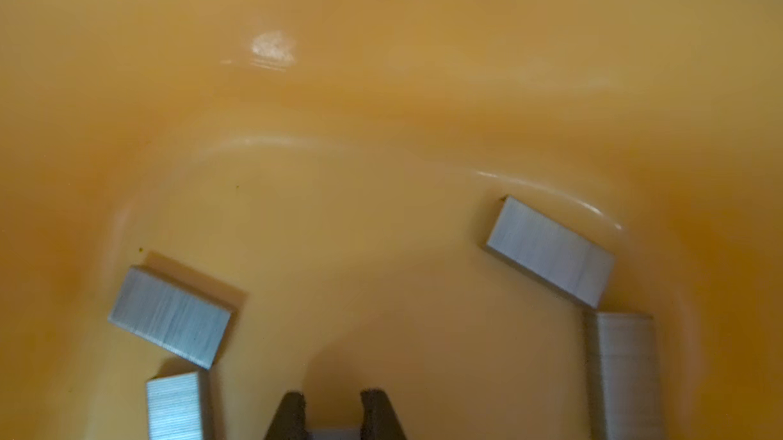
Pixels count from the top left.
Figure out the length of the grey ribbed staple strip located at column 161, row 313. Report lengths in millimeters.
26mm
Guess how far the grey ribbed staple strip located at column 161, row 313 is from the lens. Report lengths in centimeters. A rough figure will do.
10cm
